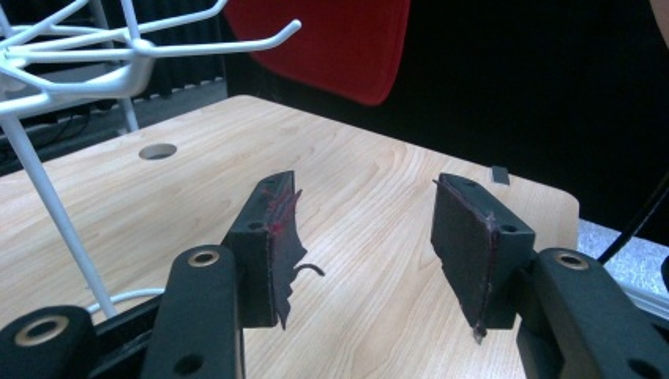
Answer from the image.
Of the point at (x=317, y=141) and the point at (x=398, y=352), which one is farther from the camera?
the point at (x=317, y=141)

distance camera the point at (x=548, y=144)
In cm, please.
113.2 cm

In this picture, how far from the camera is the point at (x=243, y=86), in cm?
157.2 cm

